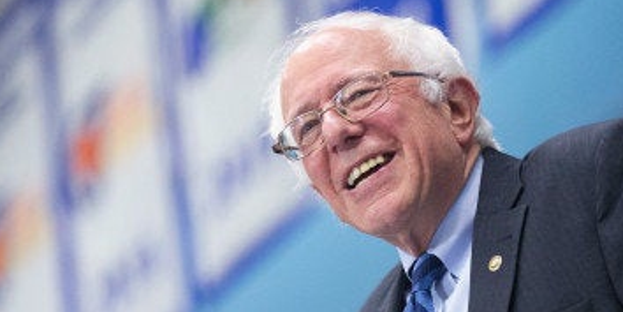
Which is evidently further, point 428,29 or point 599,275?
point 428,29

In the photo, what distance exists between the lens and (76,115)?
9619mm

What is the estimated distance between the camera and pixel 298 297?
8.09 m

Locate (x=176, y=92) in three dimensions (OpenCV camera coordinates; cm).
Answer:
(-38, -18, 892)

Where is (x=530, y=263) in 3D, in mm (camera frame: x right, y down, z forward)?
(296, 145, 4246)

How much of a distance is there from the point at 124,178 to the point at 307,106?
423 centimetres

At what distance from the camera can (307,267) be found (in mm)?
7996

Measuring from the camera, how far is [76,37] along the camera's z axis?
32.0ft

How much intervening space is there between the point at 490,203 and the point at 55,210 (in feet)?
16.8

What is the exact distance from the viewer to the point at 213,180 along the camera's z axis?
8.60 metres

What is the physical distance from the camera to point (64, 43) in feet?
32.3

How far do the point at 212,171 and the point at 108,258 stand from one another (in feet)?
2.02

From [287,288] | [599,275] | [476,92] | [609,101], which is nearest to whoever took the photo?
[599,275]

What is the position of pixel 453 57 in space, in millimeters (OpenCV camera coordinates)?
(230, -160, 5111)

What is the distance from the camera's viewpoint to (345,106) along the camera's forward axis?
16.0 feet

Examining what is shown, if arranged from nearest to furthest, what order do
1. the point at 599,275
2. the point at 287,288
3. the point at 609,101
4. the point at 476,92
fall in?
the point at 599,275 → the point at 476,92 → the point at 609,101 → the point at 287,288

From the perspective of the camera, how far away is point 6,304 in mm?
9633

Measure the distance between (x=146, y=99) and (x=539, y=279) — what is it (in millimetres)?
4994

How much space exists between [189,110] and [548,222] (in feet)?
14.9

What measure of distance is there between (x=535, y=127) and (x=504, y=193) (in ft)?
8.44

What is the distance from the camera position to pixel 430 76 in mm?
4995

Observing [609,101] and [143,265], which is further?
[143,265]

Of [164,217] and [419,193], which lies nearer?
[419,193]
